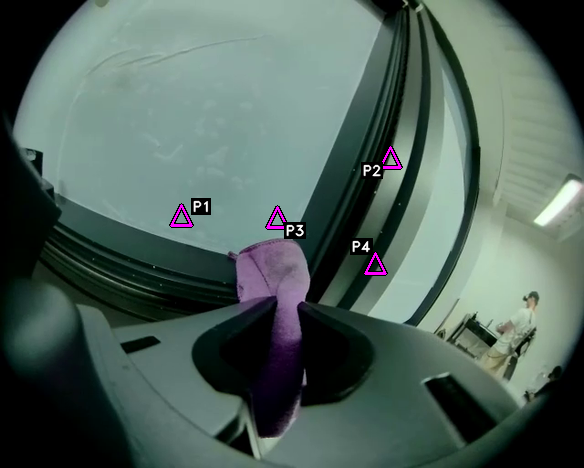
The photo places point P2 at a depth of 0.091 meters.
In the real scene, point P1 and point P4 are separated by 0.208 meters, point to point.
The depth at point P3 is 0.167 meters.
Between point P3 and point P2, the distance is 0.132 meters.
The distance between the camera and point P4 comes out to 0.120 meters.
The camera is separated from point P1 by 0.127 meters.
